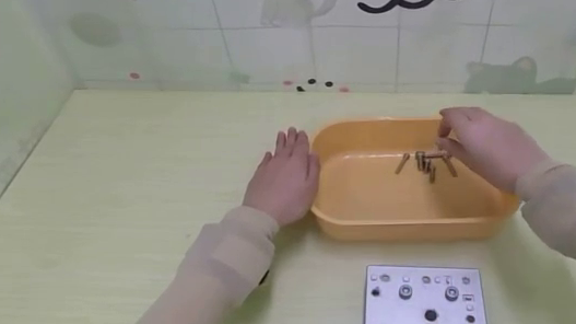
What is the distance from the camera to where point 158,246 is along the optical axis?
638 millimetres

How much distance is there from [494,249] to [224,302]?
302 millimetres

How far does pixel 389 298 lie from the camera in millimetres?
540

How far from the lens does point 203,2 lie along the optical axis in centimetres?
66.8

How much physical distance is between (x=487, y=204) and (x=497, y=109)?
0.675 feet

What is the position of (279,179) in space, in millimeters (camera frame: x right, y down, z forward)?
(-8, 19, 574)

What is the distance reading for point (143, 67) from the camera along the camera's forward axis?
801 mm

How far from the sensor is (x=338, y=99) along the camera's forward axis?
0.77 m

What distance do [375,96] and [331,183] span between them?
190mm

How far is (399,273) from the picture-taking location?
1.811 feet

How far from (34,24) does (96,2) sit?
0.08 m

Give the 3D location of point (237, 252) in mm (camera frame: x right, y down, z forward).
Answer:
(-42, 85, 498)

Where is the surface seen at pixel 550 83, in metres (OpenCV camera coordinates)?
(0.388, -0.123, 0.723)

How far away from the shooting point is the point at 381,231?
60.8cm

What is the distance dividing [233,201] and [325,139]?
0.14 metres

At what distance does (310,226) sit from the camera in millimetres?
651

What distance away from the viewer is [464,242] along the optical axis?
0.60m
